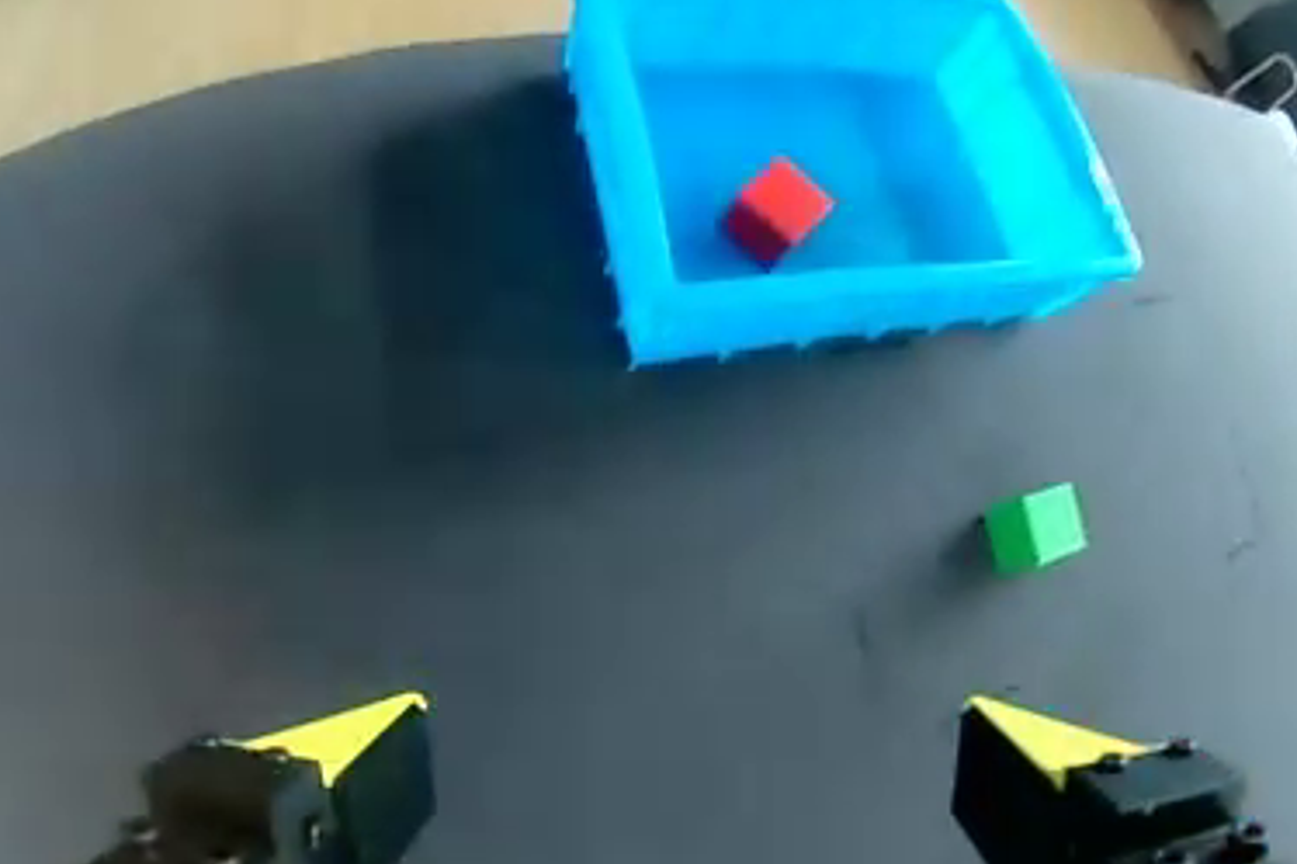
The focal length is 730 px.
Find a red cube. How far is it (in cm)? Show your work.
Position in the image: (771, 209)
Edge pixels: (740, 248), (809, 179)
Size in pixels = √((809 − 740)² + (248 − 179)²) = 98 px
Real size ≈ 4.0 cm
Depth = focal length × real size ÷ size in pixels = 730 × 4.0 ÷ 98 = 29.8 cm
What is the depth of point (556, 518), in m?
0.25
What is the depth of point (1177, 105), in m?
0.45
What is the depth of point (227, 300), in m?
0.24
